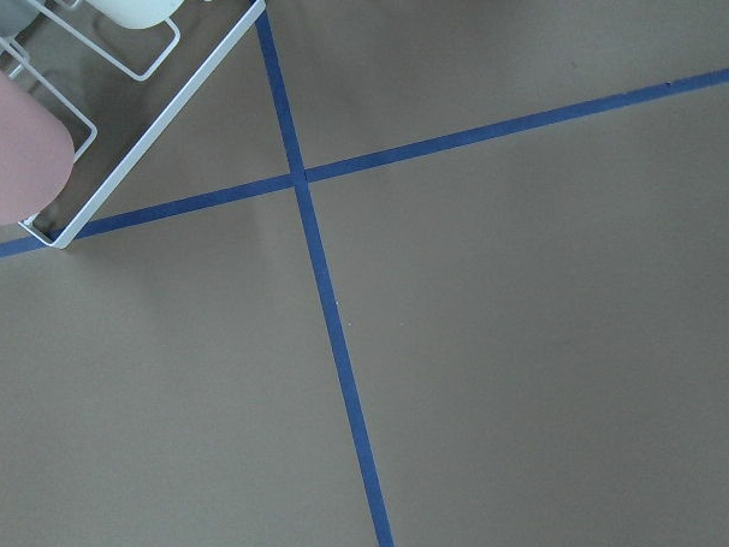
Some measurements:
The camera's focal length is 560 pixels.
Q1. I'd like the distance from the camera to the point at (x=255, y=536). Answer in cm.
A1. 37.6 centimeters

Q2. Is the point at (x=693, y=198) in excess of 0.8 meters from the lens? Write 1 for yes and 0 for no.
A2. 0

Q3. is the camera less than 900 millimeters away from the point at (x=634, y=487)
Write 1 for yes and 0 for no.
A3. 1

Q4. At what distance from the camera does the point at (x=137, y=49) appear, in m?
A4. 0.404 meters

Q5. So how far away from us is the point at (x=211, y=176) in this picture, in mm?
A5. 398 millimeters

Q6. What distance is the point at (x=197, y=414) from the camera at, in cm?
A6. 38.3 centimeters

